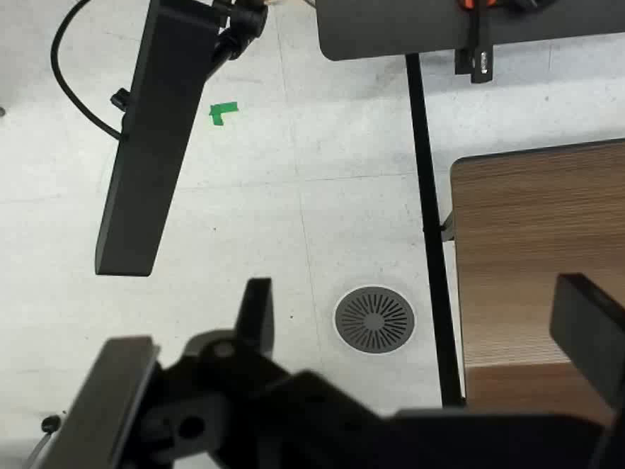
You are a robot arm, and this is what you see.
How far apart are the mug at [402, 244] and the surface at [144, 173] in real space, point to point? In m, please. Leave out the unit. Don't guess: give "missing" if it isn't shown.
missing
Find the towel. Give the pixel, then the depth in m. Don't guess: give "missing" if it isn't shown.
missing
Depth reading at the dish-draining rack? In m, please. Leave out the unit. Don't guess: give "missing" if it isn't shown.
missing
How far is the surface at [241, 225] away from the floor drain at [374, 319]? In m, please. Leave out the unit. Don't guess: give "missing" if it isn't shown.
0.51
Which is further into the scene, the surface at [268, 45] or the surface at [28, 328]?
surface at [28, 328]
